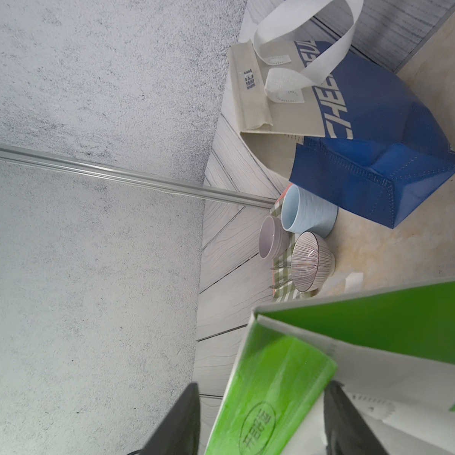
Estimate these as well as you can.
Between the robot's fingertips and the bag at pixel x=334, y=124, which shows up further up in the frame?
The bag at pixel x=334, y=124.

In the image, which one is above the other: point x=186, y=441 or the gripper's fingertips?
The gripper's fingertips.

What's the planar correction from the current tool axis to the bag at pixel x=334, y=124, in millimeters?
69 millimeters right, then 72 millimeters up.

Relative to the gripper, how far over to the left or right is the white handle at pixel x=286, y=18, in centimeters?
2.1 centimeters right.

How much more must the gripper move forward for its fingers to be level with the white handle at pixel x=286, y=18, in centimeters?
26.6 centimeters.

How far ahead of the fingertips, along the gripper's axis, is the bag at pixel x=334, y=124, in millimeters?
212 millimeters.

